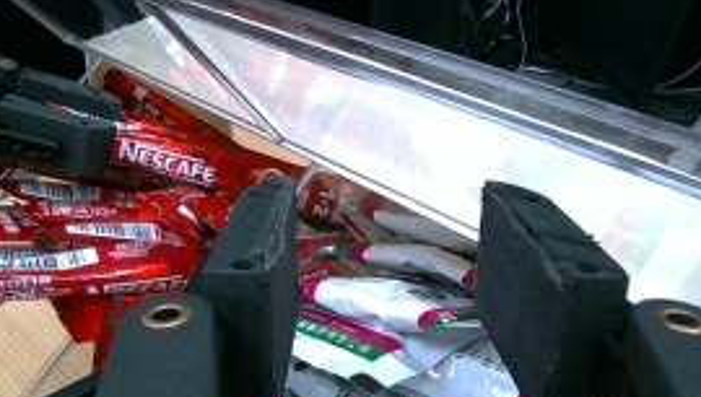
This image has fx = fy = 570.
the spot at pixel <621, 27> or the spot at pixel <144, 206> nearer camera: spot at pixel <144, 206>
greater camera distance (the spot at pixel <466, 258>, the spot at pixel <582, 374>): spot at pixel <466, 258>
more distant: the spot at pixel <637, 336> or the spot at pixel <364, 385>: spot at pixel <364, 385>
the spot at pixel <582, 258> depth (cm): 7.9
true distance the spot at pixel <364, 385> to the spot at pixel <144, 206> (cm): 11.7
